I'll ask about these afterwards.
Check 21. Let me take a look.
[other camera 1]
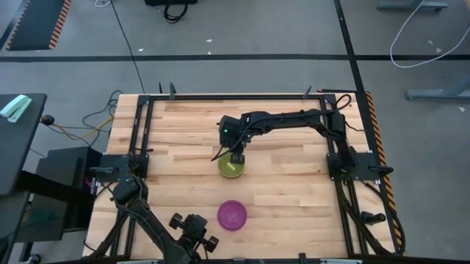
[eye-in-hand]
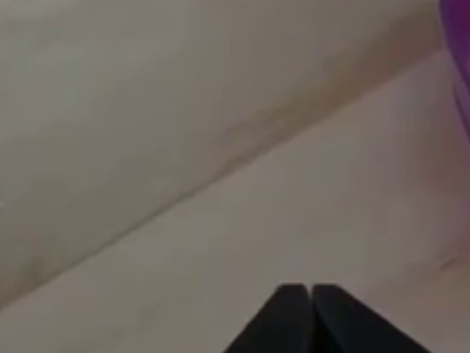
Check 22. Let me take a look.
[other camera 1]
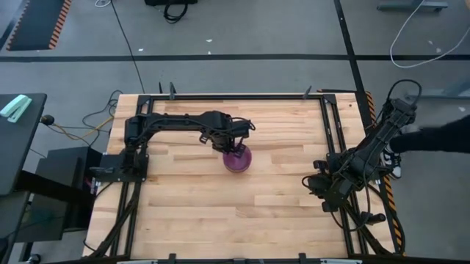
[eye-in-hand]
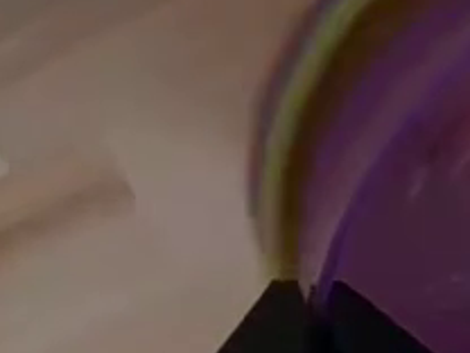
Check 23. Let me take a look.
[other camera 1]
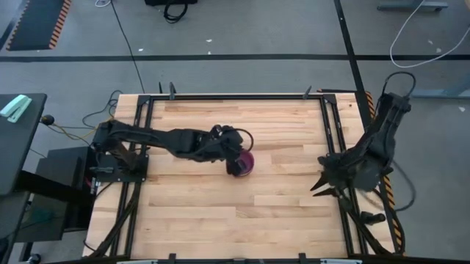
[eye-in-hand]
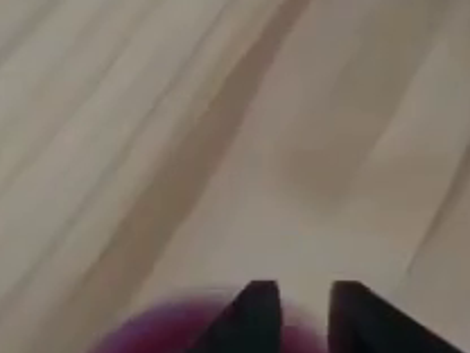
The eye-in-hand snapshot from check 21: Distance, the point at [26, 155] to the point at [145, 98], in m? Roughly 0.040 m.
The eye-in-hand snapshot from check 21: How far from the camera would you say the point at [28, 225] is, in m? It's 0.214 m away.
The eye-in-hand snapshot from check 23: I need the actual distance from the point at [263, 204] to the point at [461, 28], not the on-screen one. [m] My estimate is 0.181 m.
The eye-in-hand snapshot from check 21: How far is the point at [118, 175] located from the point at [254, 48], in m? About 0.056 m, straight-line.
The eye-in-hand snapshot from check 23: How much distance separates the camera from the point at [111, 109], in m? Depth: 0.422 m.
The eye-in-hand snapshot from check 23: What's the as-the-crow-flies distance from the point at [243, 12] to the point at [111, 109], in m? Somewhere around 0.106 m.
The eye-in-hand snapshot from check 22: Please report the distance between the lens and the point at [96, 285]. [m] It's 0.217 m away.
